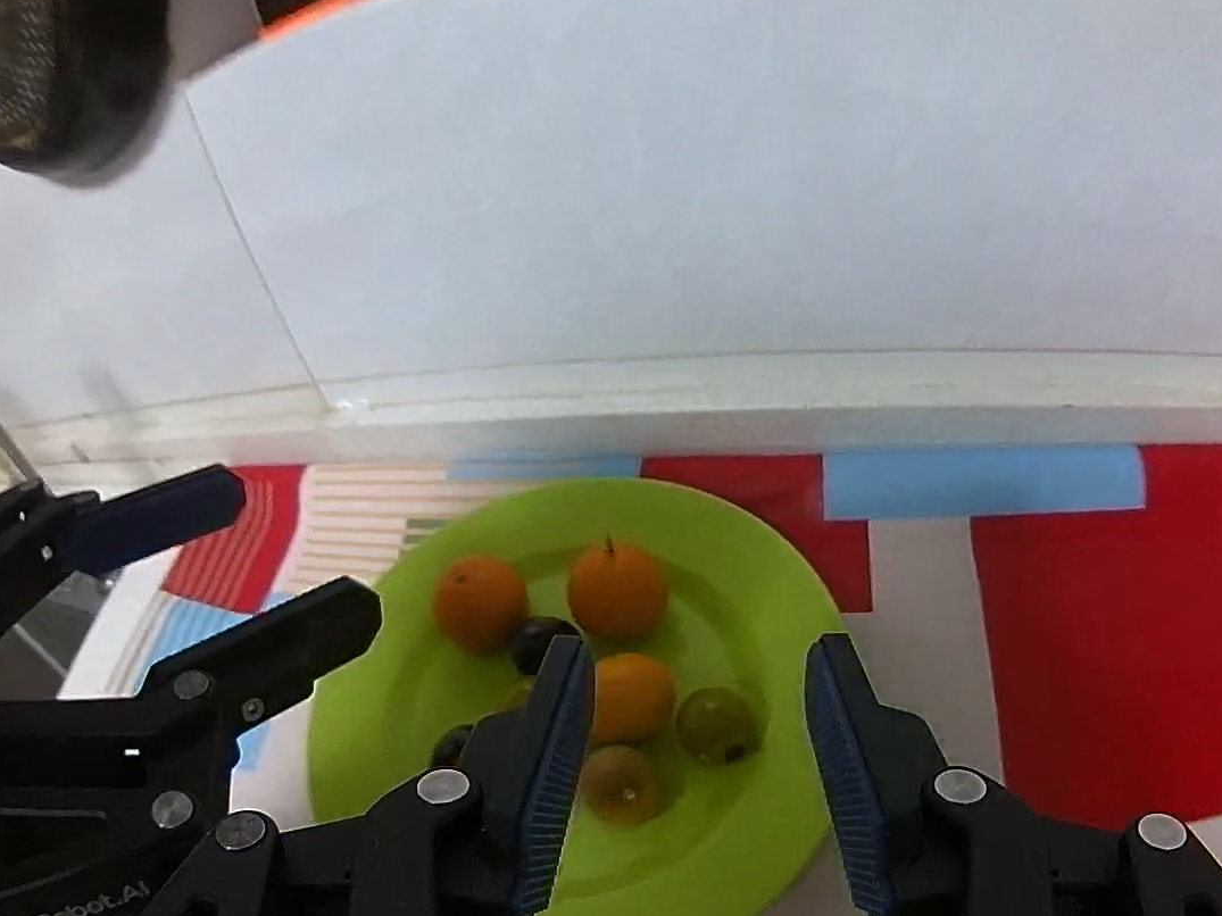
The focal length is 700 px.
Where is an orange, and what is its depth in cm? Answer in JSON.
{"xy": [616, 586], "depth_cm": 25.9}
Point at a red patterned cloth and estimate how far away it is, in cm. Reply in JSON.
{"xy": [1144, 652], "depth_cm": 23.7}
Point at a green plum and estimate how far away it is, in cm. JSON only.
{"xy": [720, 722], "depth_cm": 22.6}
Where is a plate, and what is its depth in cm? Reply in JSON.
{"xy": [756, 569], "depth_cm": 27.8}
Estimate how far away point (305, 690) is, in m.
0.112
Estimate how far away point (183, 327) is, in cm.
32.6
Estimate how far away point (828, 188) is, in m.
0.248
